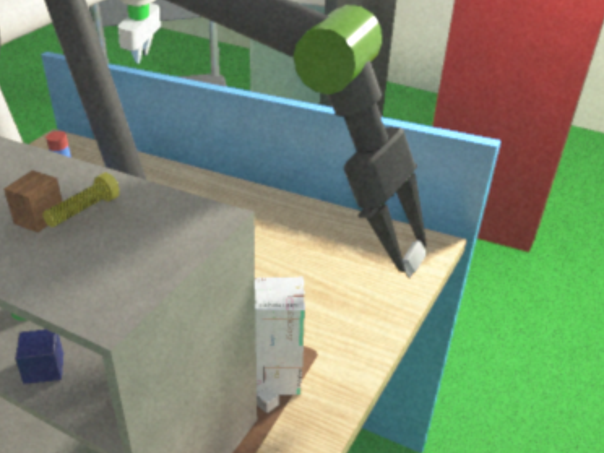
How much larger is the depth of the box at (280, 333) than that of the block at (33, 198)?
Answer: 22.8 centimetres
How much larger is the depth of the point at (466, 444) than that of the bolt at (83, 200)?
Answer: 100.8 centimetres
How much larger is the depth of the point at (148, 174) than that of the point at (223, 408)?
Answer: 66.6 centimetres
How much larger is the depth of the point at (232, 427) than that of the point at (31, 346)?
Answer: 13.6 centimetres
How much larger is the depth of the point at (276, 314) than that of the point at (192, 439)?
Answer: 12.8 centimetres
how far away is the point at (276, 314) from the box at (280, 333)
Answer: 3.5 centimetres
